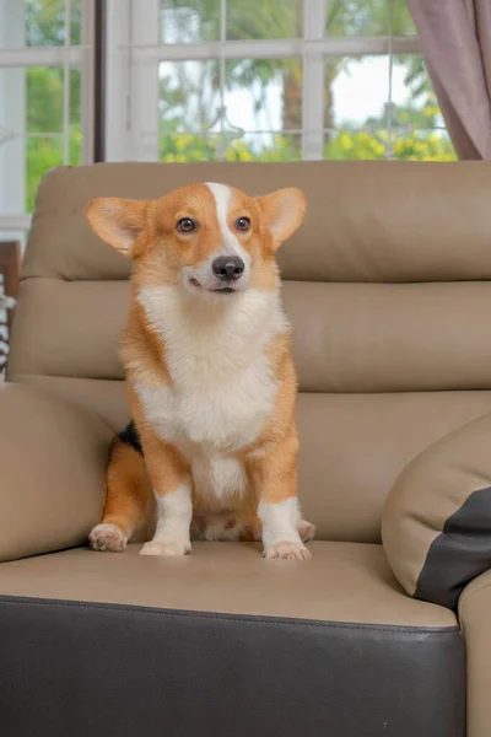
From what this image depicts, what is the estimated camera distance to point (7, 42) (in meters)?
3.21

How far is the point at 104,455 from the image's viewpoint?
75.1 inches

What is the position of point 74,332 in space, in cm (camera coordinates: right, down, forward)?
(-36, -8, 212)

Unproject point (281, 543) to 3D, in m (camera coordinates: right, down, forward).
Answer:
(0.06, 0.28, 1.64)

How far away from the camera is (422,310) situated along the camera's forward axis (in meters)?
2.04

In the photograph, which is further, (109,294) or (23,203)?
(23,203)

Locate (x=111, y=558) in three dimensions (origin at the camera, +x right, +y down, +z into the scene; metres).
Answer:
(-0.21, 0.30, 1.59)

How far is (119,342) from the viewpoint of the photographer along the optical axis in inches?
76.8

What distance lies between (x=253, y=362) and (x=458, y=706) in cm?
72

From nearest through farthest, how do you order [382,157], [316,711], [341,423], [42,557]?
1. [316,711]
2. [42,557]
3. [341,423]
4. [382,157]

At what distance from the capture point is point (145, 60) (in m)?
3.11

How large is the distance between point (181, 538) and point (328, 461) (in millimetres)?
396

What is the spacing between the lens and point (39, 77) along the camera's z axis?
319 centimetres

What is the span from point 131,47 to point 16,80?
1.31 ft

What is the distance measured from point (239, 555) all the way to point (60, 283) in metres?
0.84

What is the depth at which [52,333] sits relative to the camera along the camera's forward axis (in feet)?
6.97

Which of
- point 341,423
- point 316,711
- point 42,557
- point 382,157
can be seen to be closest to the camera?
point 316,711

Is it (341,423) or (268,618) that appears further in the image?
(341,423)

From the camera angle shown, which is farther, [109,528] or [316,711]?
[109,528]

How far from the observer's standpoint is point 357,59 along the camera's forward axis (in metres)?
2.96

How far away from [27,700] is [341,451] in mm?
838

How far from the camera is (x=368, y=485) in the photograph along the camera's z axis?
6.30 ft

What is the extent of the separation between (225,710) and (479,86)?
189 centimetres
